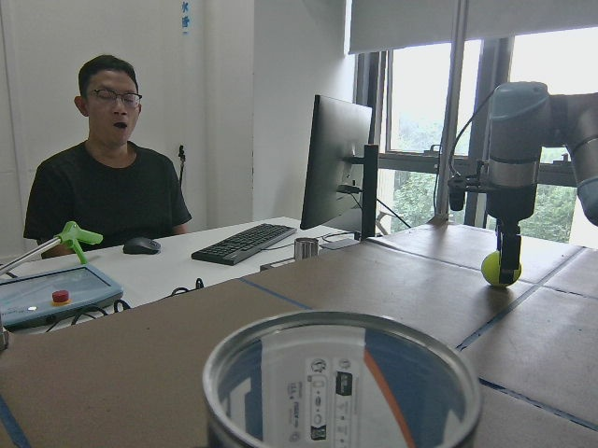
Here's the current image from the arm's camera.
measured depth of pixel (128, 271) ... 112.6 cm
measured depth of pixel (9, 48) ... 207.9 cm
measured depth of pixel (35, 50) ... 215.9 cm
